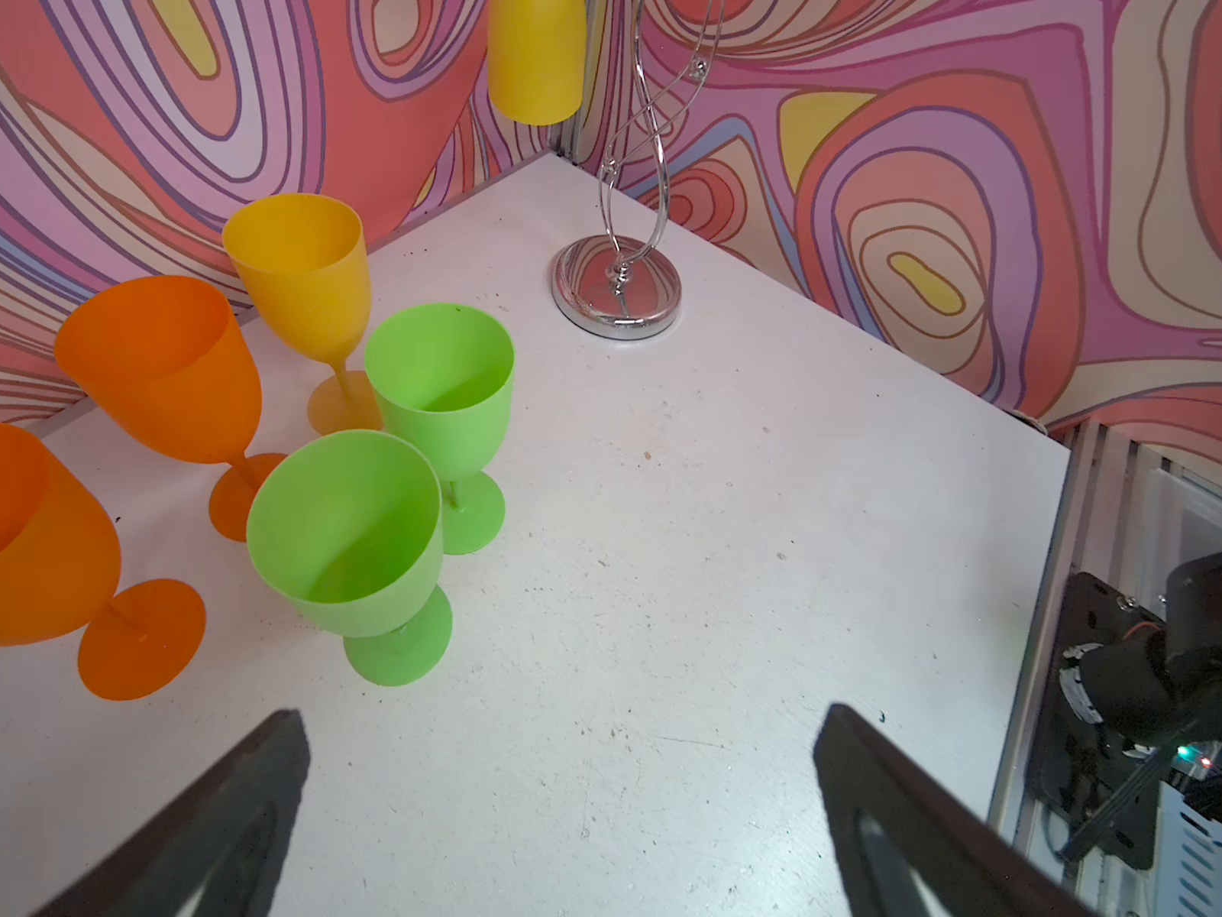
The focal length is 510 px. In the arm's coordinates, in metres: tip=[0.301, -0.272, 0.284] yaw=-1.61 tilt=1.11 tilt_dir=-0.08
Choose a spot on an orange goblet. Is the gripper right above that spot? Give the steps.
Orange goblet: at (153, 351)
Spot straight below the gripper: (505, 829)
Offset right in the image ≈ -0.231 m
Offset up in the image ≈ 0.220 m
Image right, in the arm's axes = (cos(yaw), sin(yaw)) = (cos(-1.61), sin(-1.61)) = (-0.039, -0.999)
Image up, in the arm's axes = (-sin(yaw), cos(yaw)) = (0.999, -0.039)
Move = offset right × image right + offset up × image up = -0.231 × (-0.039, -0.999) + 0.220 × (0.999, -0.039) = (0.229, 0.222) m
Target = tip + move = (0.301, -0.272) + (0.229, 0.222) = (0.530, -0.050) m
Distance to move = √(0.229² + 0.222²) = 0.319 m
Lined up (within 0.02 m)? 0.319 ≥ 0.02, so no
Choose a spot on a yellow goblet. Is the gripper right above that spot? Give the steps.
Yellow goblet: at (295, 237)
Spot straight below the gripper: (505, 829)
Offset right in the image ≈ -0.169 m
Offset up in the image ≈ 0.317 m
Image right, in the arm's axes = (cos(yaw), sin(yaw)) = (cos(-1.61), sin(-1.61)) = (-0.039, -0.999)
Image up, in the arm's axes = (-sin(yaw), cos(yaw)) = (0.999, -0.039)
Move = offset right × image right + offset up × image up = -0.169 × (-0.039, -0.999) + 0.317 × (0.999, -0.039) = (0.323, 0.156) m
Target = tip + move = (0.301, -0.272) + (0.323, 0.156) = (0.624, -0.116) m
Distance to move = √(0.323² + 0.156²) = 0.359 m
Lined up (within 0.02 m)? 0.359 ≥ 0.02, so no
